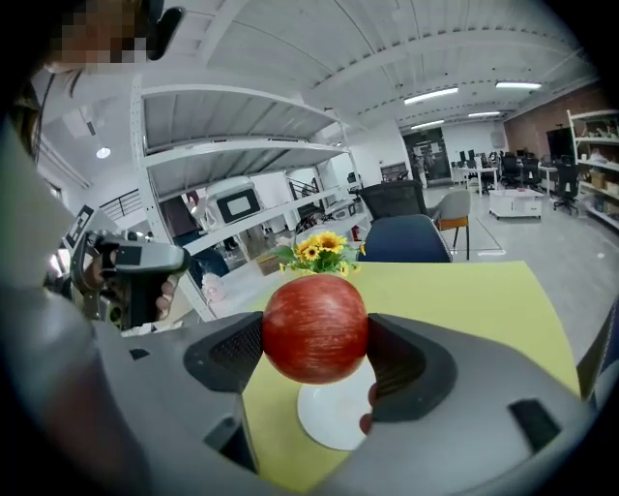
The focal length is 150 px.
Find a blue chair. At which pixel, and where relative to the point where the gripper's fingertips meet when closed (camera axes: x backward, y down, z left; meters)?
[401,237], offset (-0.512, -0.074, -0.420)

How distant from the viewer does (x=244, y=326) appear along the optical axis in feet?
0.22

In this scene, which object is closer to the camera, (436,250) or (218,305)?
(436,250)

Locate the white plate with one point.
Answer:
[334,416]

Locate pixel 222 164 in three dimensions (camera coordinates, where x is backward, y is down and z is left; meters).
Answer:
(-0.820, -0.524, 0.606)

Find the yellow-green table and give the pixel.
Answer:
(484, 311)

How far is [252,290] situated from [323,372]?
2.622 ft

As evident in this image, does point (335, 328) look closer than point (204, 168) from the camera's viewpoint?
Yes

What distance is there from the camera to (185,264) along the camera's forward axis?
0.403 ft

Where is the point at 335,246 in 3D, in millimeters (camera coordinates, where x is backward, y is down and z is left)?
(-363, 11, -55)

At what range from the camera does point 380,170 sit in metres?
4.22

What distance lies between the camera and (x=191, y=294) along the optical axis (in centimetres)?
48.7

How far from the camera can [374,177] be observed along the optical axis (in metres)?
4.39

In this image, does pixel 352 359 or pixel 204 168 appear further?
pixel 204 168

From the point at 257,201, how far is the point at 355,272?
2.229 ft

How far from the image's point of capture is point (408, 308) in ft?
0.87

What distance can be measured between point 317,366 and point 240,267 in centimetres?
126.0

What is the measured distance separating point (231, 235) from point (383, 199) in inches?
39.23

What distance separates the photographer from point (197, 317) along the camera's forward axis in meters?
1.19

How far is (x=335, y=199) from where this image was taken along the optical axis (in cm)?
206.6

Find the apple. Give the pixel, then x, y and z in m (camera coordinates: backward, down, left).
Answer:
(314, 328), at (-0.068, 0.044, -0.001)
